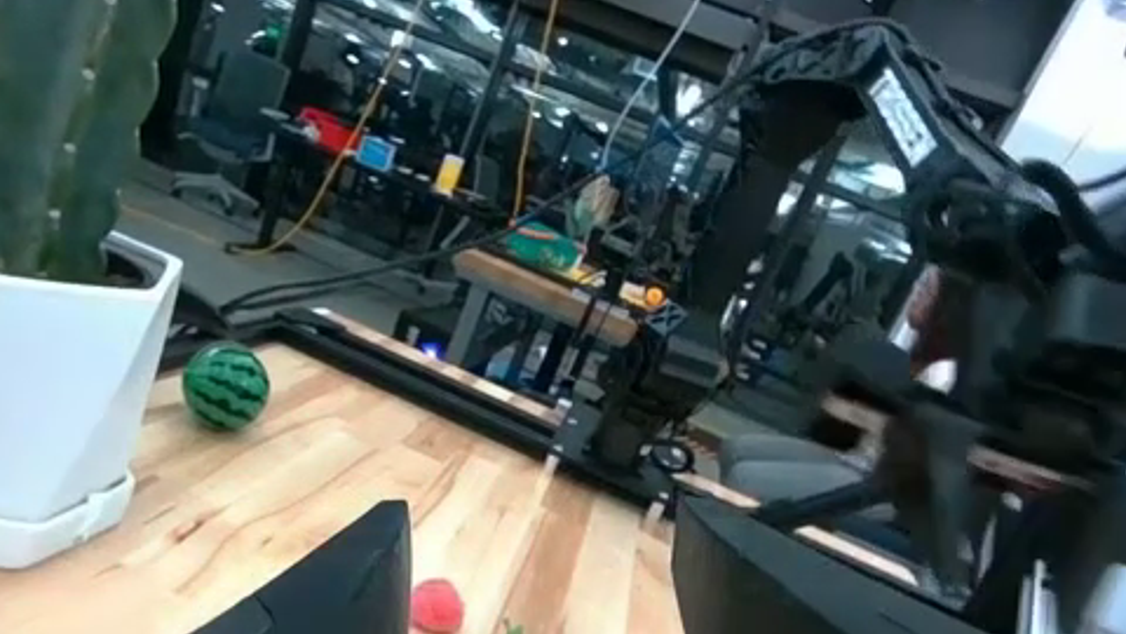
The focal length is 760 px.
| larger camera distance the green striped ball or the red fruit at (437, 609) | The green striped ball. |
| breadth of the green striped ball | 5.8 cm. |
